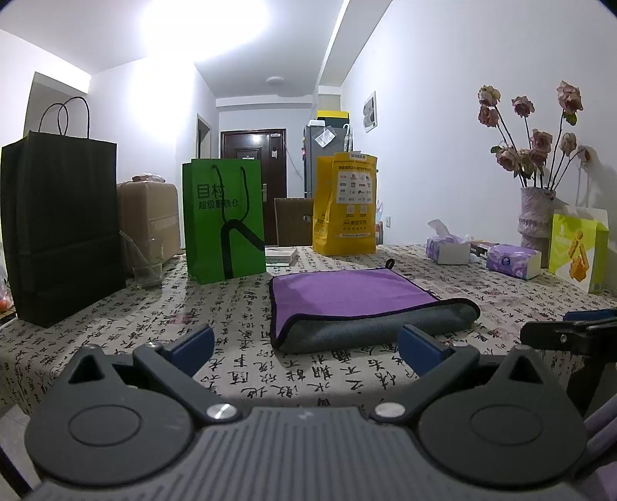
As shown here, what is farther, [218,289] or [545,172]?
[545,172]

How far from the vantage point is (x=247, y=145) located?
4.768 metres

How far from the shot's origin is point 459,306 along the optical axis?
371mm

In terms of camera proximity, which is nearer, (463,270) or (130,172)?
(463,270)

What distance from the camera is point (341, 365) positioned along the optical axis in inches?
11.78

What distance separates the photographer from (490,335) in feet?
1.091

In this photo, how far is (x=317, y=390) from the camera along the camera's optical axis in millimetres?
257

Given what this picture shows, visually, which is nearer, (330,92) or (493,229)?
(493,229)

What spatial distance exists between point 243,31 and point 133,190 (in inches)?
112.01

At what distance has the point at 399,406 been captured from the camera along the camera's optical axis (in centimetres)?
6.0

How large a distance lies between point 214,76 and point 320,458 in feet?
14.671

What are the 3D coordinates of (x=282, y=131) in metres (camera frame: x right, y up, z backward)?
(-0.437, 2.244, -4.798)

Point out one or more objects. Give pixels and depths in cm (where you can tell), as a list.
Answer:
- black bag (62, 227): 36.3 cm
- yellow bag (344, 204): 81.7 cm
- snack box (576, 251)
- patterned tablecloth (115, 327): 36.4 cm
- purple towel (347, 296): 50.6 cm
- glass (148, 262)

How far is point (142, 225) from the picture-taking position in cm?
59.3

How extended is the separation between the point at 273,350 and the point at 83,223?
0.425 meters

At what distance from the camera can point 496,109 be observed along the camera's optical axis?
0.652m

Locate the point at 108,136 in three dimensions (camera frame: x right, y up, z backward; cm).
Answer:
(-227.2, 139.3, -251.1)

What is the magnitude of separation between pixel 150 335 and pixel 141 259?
274 millimetres
